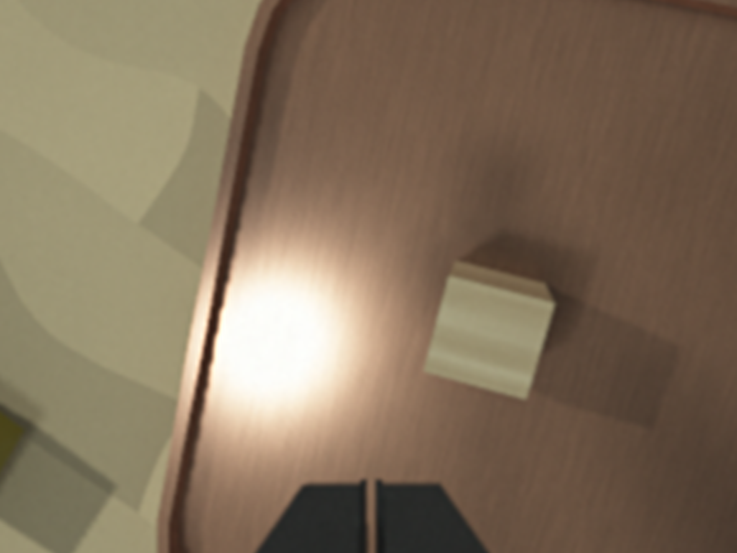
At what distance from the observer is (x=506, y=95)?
0.211 m

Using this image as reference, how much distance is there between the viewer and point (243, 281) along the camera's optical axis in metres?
0.229

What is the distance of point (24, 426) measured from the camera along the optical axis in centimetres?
25.0

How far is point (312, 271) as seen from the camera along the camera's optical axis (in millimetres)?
225

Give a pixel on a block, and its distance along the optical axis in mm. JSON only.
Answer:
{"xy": [490, 330], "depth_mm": 182}

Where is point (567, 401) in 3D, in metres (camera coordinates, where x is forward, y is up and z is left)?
(0.217, -0.037, -0.057)

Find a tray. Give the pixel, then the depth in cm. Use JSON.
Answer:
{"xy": [689, 276], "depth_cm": 20.8}

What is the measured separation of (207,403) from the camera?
0.235 m

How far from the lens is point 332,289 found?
0.737ft

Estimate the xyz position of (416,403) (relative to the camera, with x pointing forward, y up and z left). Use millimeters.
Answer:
(225, -38, -14)

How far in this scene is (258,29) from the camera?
0.211 metres

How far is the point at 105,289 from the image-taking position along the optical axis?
0.239m
